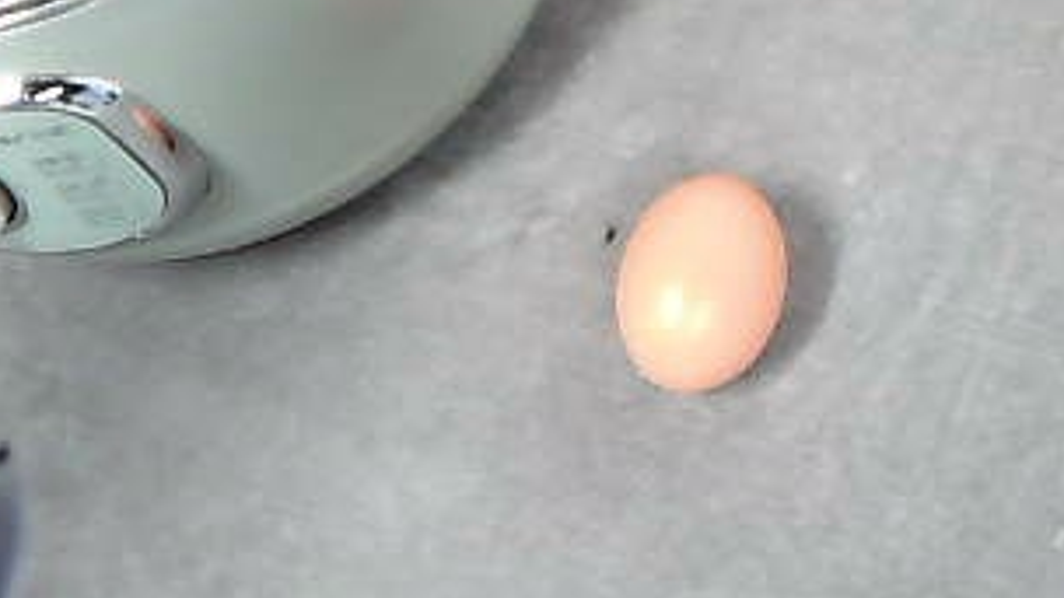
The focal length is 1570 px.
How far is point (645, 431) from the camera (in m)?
0.414
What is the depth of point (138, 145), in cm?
38.7
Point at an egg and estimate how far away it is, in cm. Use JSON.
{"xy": [705, 257], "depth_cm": 39.3}
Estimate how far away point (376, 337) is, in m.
0.446
